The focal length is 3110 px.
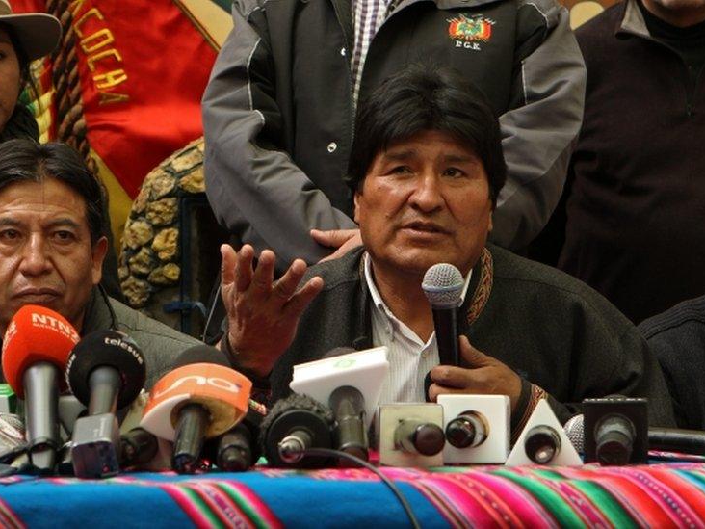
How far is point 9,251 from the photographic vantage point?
21.6 ft

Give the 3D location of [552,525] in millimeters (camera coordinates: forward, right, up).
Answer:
(3855, 248, -323)

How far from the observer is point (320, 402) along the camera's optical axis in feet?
14.4

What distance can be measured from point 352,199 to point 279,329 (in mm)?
2046

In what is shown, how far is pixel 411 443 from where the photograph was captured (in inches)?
173

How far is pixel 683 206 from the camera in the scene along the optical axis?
28.2 ft

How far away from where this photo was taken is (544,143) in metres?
7.69

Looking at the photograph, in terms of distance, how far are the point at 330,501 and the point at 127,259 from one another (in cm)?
600

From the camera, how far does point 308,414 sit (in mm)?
4216

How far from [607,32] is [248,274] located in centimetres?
369

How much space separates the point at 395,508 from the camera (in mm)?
3795

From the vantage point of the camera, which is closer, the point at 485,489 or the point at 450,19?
the point at 485,489

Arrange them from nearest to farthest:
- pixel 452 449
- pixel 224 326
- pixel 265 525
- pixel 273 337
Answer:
pixel 265 525, pixel 452 449, pixel 273 337, pixel 224 326

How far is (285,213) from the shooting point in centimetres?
745

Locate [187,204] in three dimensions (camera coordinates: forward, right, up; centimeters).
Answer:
(966, -51, 19)

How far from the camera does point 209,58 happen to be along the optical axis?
33.9 feet

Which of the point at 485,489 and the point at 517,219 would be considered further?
the point at 517,219

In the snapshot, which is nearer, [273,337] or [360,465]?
[360,465]

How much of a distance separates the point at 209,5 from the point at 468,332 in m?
3.89

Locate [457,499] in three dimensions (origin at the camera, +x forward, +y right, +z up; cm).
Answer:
(385, 13, -29)

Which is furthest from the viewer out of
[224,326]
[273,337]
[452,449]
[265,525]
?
[224,326]

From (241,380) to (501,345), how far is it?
7.59 feet

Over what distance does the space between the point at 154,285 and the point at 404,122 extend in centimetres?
314
